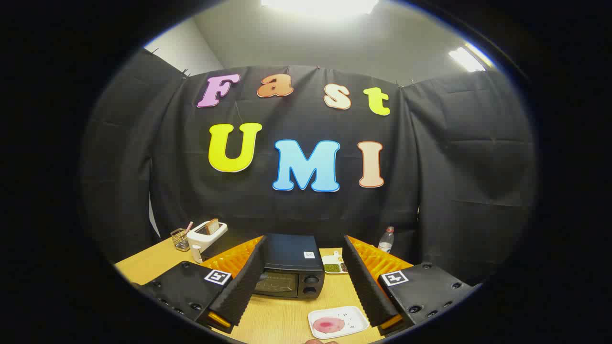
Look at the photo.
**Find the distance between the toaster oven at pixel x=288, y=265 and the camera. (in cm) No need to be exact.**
It's 31cm away.

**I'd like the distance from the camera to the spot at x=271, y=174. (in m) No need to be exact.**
0.75m from the camera.

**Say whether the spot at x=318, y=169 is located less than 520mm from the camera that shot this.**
No.

